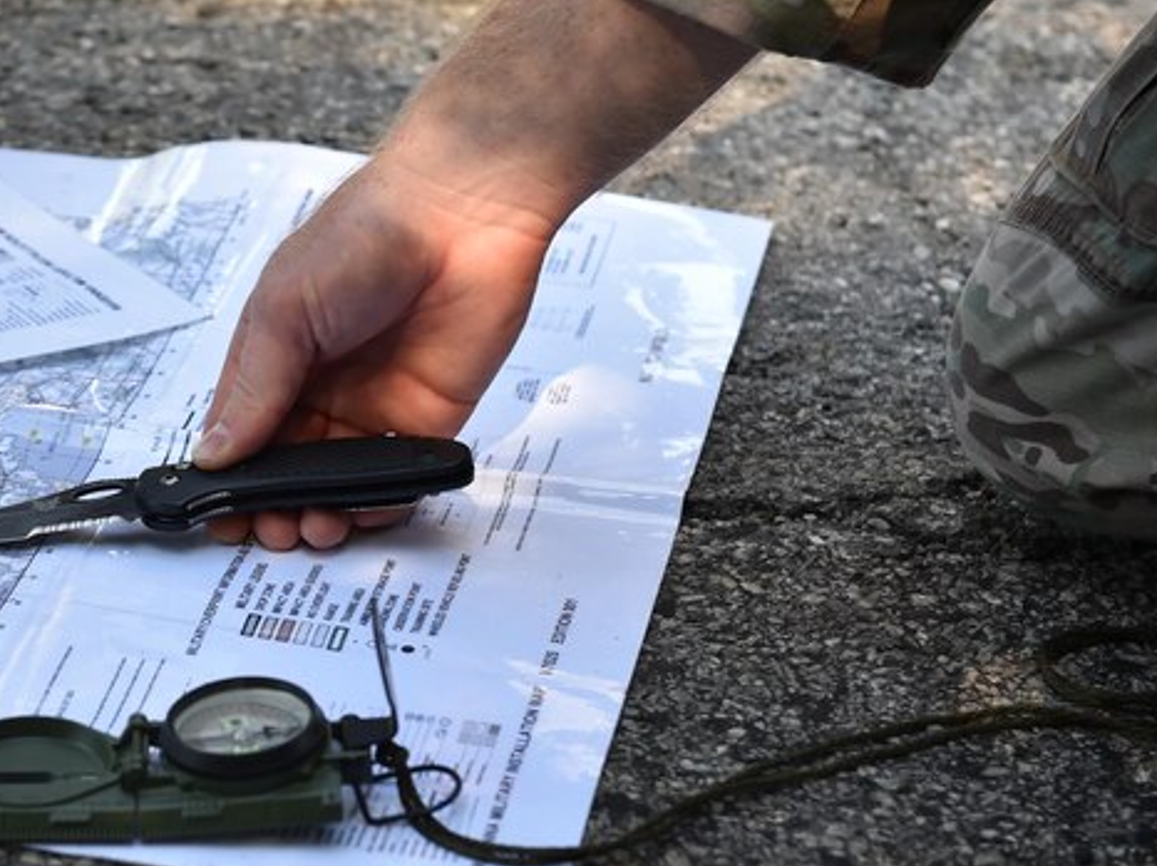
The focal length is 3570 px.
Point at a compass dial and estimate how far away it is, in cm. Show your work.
Pixel: (244, 728)
Opposite edges: (162, 735), (326, 723)
Size in pixels = √((326 − 162)² + (735 − 723)²) = 164 px
True size ≈ 4.8 cm
Distance = focal length × true size / size in pixels = 3570 × 4.8 / 164 = 104.5 cm
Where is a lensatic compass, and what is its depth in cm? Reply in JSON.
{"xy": [167, 767], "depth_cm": 104.8}
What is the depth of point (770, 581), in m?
1.171
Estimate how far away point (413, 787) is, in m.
1.047
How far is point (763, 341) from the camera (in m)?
1.319
